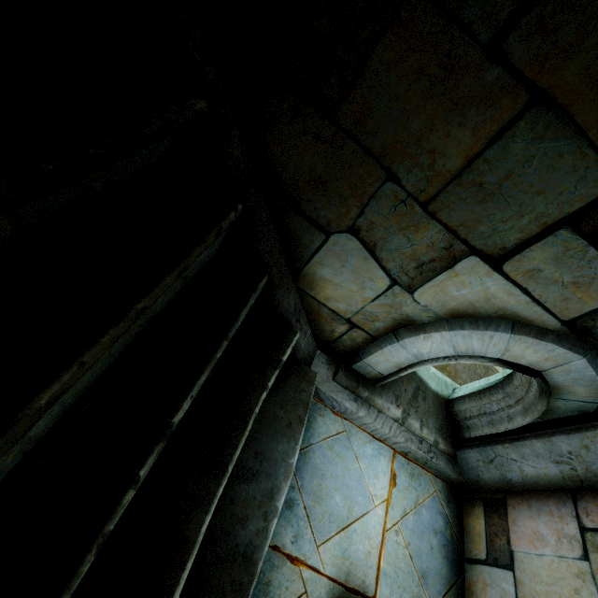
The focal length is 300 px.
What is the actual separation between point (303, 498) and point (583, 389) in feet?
5.65

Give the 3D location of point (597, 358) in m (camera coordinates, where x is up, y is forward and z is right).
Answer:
(-0.31, 1.54, 1.54)

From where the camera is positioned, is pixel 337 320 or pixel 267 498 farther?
pixel 337 320

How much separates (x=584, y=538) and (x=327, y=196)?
2367mm

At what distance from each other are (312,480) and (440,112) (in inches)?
81.1

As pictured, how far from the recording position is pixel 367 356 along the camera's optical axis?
2.14 meters

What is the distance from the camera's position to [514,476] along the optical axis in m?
2.02

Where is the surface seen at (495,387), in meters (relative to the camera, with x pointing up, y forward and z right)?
(-0.66, 2.23, 1.47)

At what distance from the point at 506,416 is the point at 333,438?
124 centimetres

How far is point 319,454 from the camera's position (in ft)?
6.61

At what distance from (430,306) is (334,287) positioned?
56 centimetres

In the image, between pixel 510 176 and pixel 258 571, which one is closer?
pixel 510 176

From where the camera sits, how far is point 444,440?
235 centimetres

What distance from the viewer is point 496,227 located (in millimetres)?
1300

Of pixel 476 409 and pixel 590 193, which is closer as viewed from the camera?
pixel 590 193

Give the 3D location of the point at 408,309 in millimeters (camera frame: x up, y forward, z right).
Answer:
(-64, 1777, 653)

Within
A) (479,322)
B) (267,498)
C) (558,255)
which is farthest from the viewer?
(479,322)

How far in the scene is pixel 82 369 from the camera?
762mm

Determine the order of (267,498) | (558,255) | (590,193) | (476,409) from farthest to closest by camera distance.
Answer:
(476,409) > (267,498) > (558,255) > (590,193)

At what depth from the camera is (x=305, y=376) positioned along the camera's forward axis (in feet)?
6.48

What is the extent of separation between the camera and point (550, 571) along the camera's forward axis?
1718mm

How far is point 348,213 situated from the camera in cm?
150

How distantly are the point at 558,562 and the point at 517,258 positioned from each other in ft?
5.90
